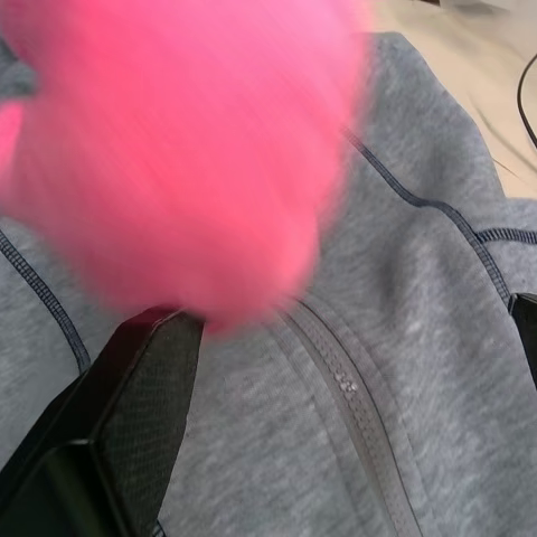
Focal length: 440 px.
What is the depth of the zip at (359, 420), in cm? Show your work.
Actual span: about 1.2 cm
Endpoints: (347, 427), (377, 412)
Span in pixels = sqrt((377 - 347)^2 + (427 - 412)^2) = 34 px
Depth = focal length * actual span / span in pixels = 440 * 1.2 / 34 = 15.5 cm
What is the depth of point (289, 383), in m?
0.166
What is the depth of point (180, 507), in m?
0.145
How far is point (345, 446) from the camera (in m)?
0.155
